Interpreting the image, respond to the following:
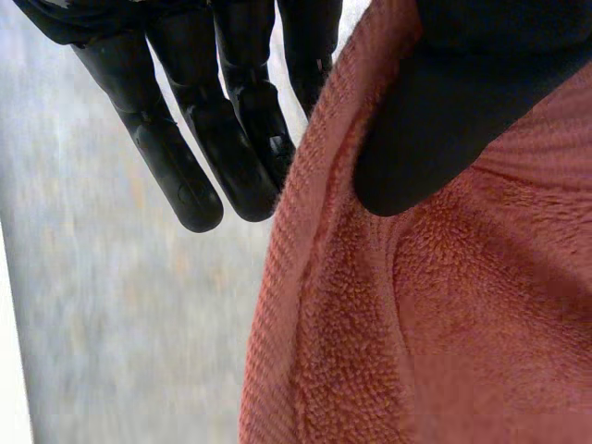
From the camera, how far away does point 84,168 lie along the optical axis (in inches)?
25.66

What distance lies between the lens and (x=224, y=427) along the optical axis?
594 millimetres

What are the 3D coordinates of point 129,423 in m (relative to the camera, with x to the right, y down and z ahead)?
(-0.268, 0.316, 0.574)

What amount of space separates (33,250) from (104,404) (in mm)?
283

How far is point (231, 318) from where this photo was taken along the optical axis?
634mm

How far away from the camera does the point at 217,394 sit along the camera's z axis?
23.78 inches

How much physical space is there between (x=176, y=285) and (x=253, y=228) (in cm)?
17.0

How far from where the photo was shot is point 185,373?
1.980 ft

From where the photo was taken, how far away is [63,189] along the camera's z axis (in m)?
0.638

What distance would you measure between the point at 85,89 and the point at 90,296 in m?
0.391

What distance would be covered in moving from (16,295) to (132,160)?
293mm

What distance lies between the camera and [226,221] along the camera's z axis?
2.202ft

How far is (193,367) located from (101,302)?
190mm

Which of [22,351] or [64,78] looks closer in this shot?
[22,351]

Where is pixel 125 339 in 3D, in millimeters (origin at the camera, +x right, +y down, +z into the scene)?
(-285, 191, 600)

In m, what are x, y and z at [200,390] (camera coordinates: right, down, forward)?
(-0.161, 0.276, 0.601)

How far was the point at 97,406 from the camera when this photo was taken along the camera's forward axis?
22.53 inches

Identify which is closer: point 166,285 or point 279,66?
point 166,285

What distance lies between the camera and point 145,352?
0.601 metres

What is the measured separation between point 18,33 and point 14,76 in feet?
0.299

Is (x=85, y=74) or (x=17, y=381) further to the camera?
(x=85, y=74)
